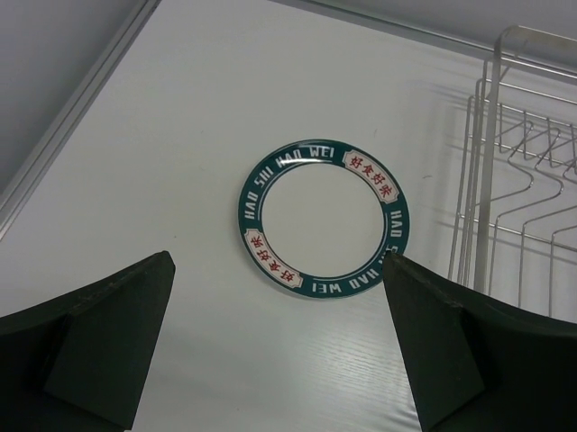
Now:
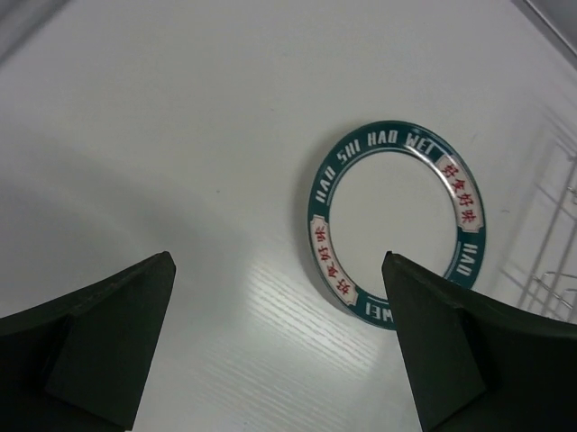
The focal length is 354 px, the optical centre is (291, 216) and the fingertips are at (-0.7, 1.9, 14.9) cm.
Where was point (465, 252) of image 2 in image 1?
[393, 219]
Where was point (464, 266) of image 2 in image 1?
[396, 230]
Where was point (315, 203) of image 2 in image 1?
[245, 221]
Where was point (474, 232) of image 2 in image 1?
[395, 200]
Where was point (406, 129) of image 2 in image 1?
[306, 145]
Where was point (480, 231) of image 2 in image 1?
[398, 198]
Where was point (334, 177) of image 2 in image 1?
[257, 198]
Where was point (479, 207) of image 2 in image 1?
[390, 180]
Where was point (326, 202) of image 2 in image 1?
[256, 217]
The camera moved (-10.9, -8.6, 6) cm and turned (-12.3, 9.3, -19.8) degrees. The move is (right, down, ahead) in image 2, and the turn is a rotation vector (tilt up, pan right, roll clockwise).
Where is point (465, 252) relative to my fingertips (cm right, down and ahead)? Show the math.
Same point in image 1: (393, 219)
Lens distortion: small
Corrected for the turn = (393, 219) rotated by (12.3, -9.3, 19.8) degrees = (341, 169)
Disparity in x = 341 - 465 = -124 px
Pixels from centre = 341 - 291 = 50 px
Depth = (focal length × move right - pixels from centre × move ahead) / disparity = (354 × (-10.9) - 50 × 6) / (-124) = (-3858.6 - 300) / (-124) = -4158.6 / (-124) = 33.5 cm
Right of the camera = (x - centre x) × depth / focal length = (465 - 291) × 33.5 / 354 = 16.5 cm
Down from the camera = (y - centre y) × depth / focal length = (252 - 216) × 33.5 / 354 = 3.4 cm
Offset = (right, down, depth) - fingertips = (16.5, 3.4, 33.5) - (-0.7, 1.9, 14.9) = (17.2, 1.5, 18.6) cm
Is that point where the fingertips would close? no
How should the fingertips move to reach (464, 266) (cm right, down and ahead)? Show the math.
Same point in image 1: (396, 230)
Lens distortion: small
Corrected for the turn = (396, 230) rotated by (12.3, -9.3, 19.8) degrees = (339, 180)
Disparity in x = 339 - 464 = -125 px
Pixels from centre = 339 - 291 = 48 px
Depth = (focal length × move right - pixels from centre × move ahead) / disparity = (354 × (-10.9) - 48 × 6) / (-125) = (-3858.6 - 288) / (-125) = -4146.6 / (-125) = 33.2 cm
Right of the camera ≈ 16.4 cm
Down from the camera ≈ 4.8 cm
Offset = (right, down, depth) - fingertips = (16.4, 4.8, 33.2) - (-0.7, 1.9, 14.9) = (17.1, 2.9, 18.3) cm
Is that point where the fingertips would close? no
